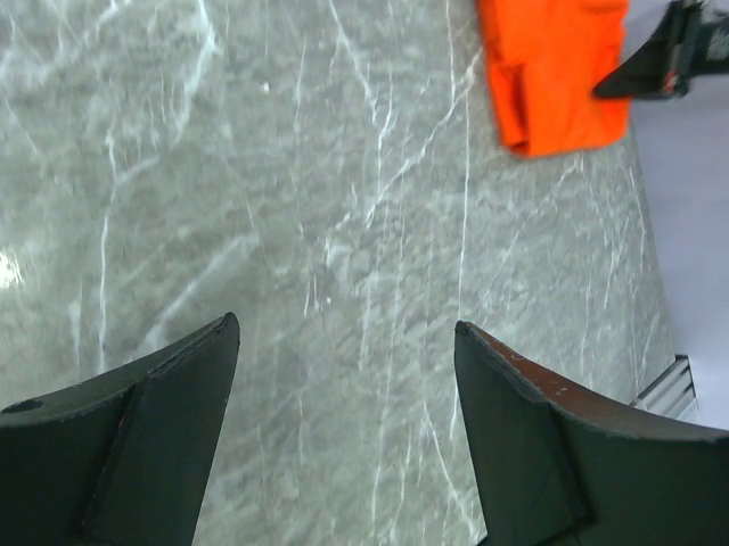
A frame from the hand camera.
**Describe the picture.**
A robot gripper's two dark fingers hover over a grey marbled surface, with an orange-red cloth and part of another dark gripper near the top right.

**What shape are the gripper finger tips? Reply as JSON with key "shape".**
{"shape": "pointed"}

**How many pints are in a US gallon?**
There are 8 pints in a US gallon.

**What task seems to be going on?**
Robot grippers seem to be handling a piece of cloth, perhaps to fold it.

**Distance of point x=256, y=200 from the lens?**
12 inches

